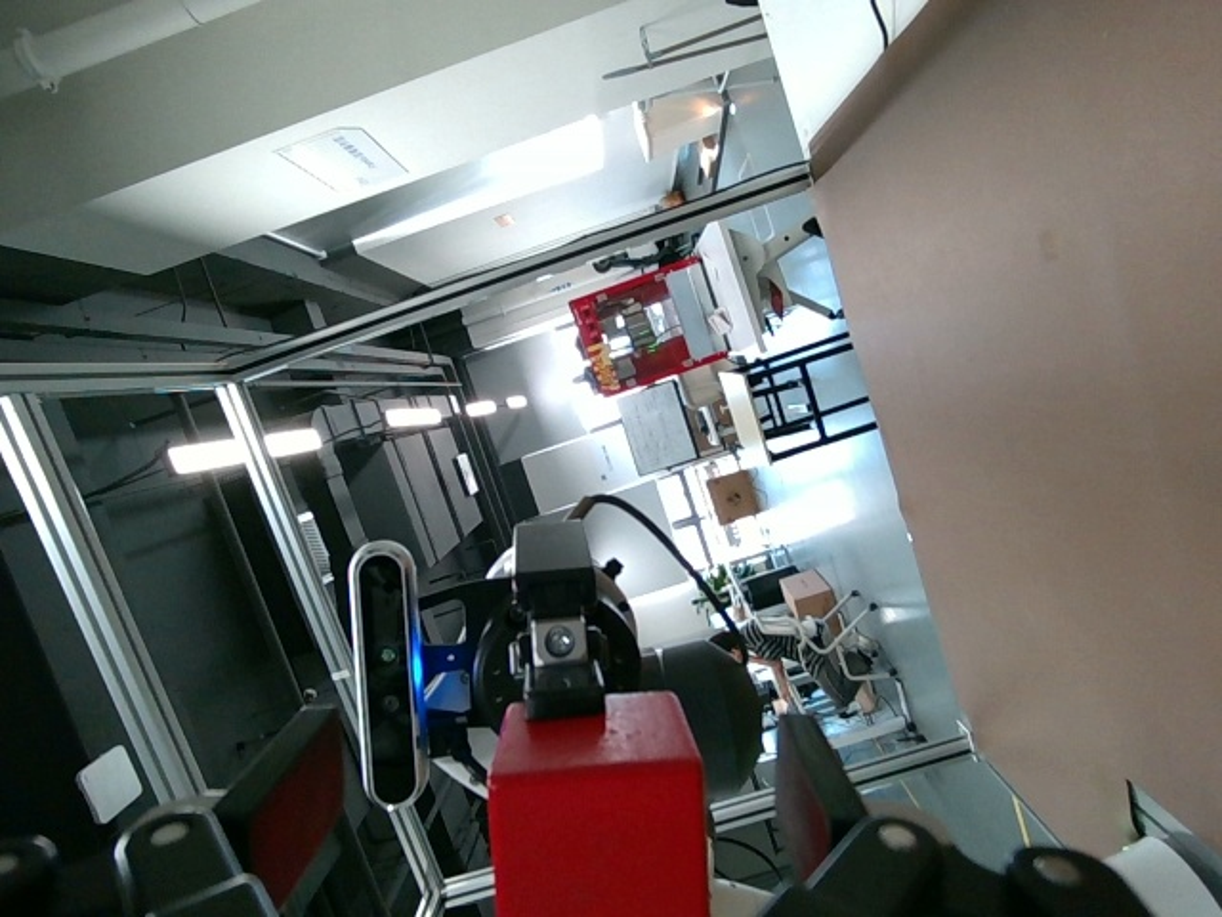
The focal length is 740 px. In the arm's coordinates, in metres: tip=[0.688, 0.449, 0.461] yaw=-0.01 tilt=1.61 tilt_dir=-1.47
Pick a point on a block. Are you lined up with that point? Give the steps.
Block: at (596, 803)
Going straight down, the gripper lands at: (567, 731)
Gap right in the image ≈ 0.012 m
Gap up in the image ≈ 0.011 m (measured parallel to the ground, though from here the point appears below the landing spot)
Image right, in the arm's axes = (cos(yaw), sin(yaw)) = (cos(-0.01), sin(-0.01)) = (1.000, -0.010)
Image up, in the arm's axes = (-sin(yaw), cos(yaw)) = (0.010, 1.000)
Move = gap right × image right + gap up × image up = 0.012 × (1.000, -0.010) + 0.011 × (0.010, 1.000) = (0.012, 0.011) m
Target = tip + move = (0.688, 0.449) + (0.012, 0.011) = (0.700, 0.460) m
Length of the move = √(0.012² + 0.011²) = 0.016 m
Lined up (within 0.02 m)? 0.016 < 0.02, so yes
